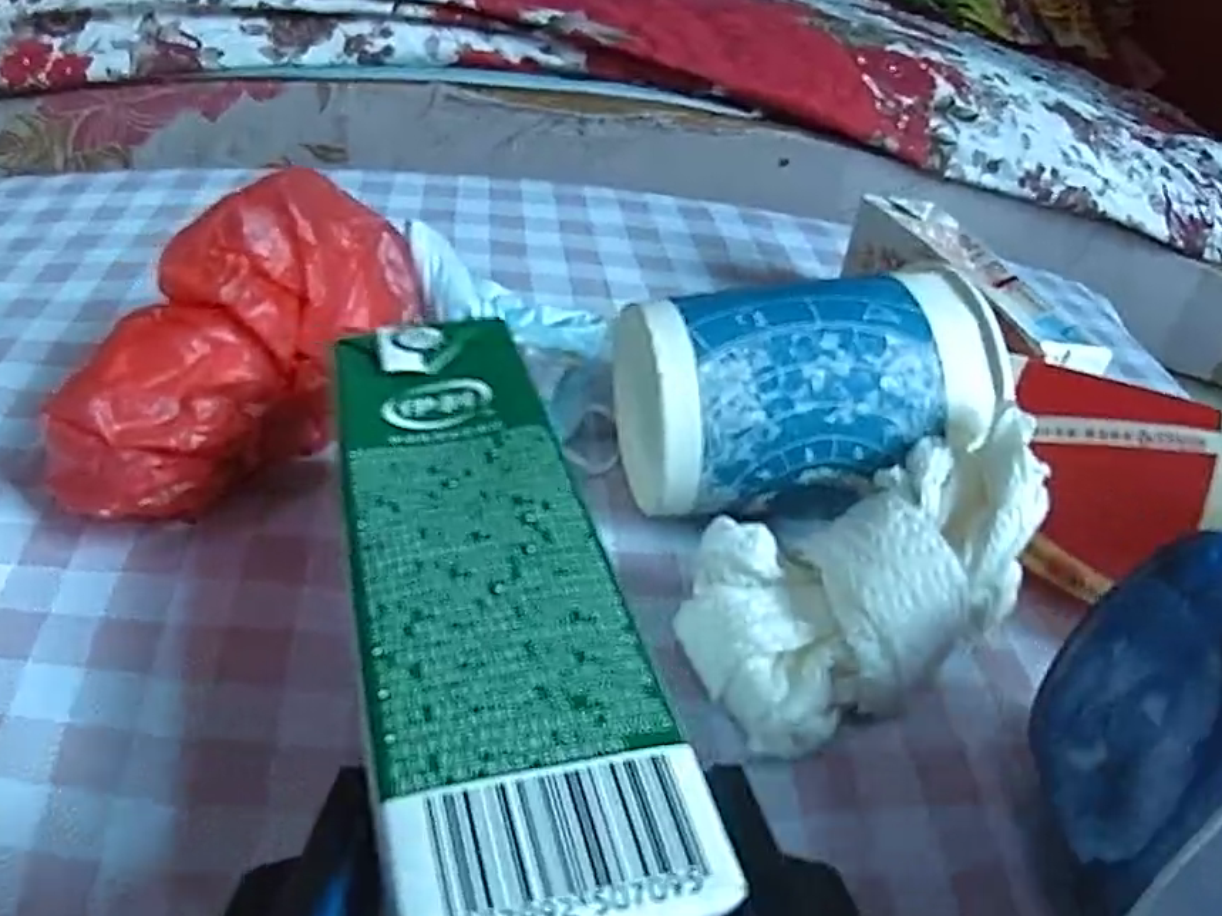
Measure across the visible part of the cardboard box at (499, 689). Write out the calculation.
Physical span ~ 3.6 cm
Opposite edges: (365, 718), (648, 659)
Span in the image = sqrt((648 - 365)**2 + (718 - 659)**2) = 289 px
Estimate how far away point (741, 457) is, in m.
0.187
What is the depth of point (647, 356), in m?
0.187
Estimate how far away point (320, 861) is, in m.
0.094
